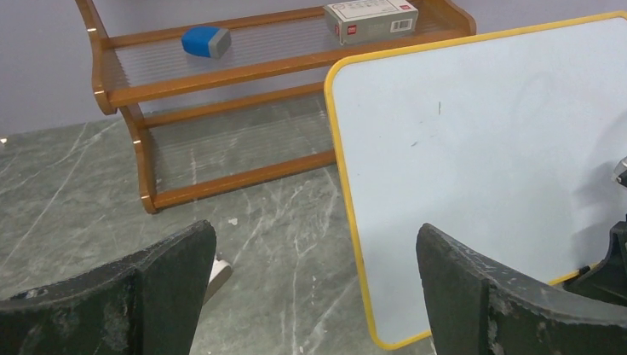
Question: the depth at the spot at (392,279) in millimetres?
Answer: 343 millimetres.

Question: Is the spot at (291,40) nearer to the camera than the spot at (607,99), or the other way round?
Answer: The spot at (607,99) is closest.

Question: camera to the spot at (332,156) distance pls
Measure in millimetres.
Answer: The spot at (332,156) sits about 555 millimetres away.

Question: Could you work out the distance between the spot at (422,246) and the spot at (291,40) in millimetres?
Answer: ~436 millimetres

